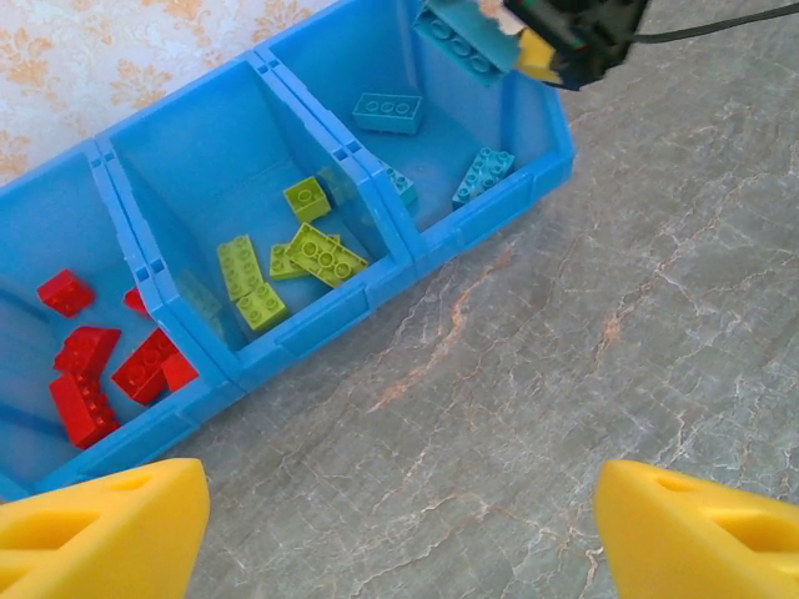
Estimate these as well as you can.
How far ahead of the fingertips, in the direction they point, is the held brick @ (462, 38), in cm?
26.1
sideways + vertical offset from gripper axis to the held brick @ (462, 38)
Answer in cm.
right 3.6, then up 8.6
